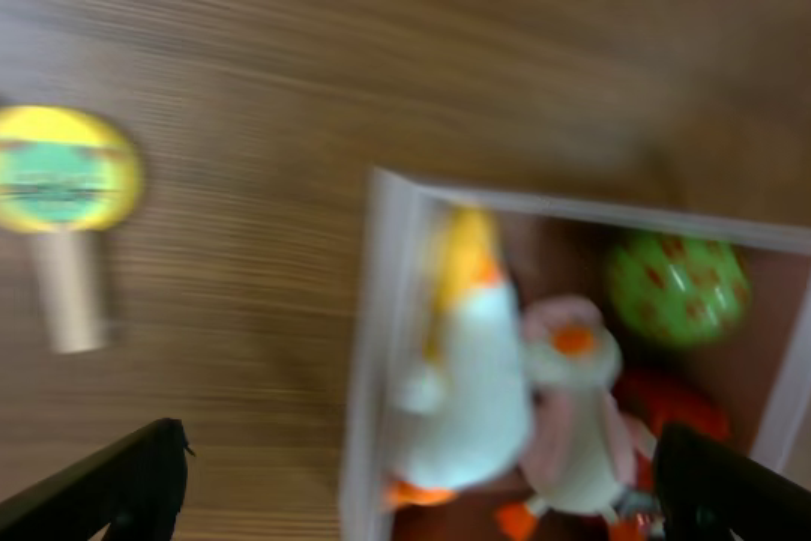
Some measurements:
Prompt: According to the camera on the gripper, do we move up or down to point at the yellow disc?
a) up
b) down
Response: a

Prompt: How far across, left or right, is the pale wooden handle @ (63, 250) from the jaws?
a) 14.5 centimetres left
b) 14.5 centimetres right
Response: a

Prompt: How far to the left or right of where the gripper is pointing is the yellow disc?
a) 14.4 centimetres left
b) 14.4 centimetres right
Response: a

Prompt: Along the direction of approach, how far does the pale wooden handle lie ahead of the tips?
a) 10.8 centimetres
b) 22.5 centimetres
Response: a

Prompt: What distance is the yellow disc from the camera at?
a) 6.1 centimetres
b) 8.9 centimetres
c) 18.6 centimetres
d) 12.8 centimetres
Response: c

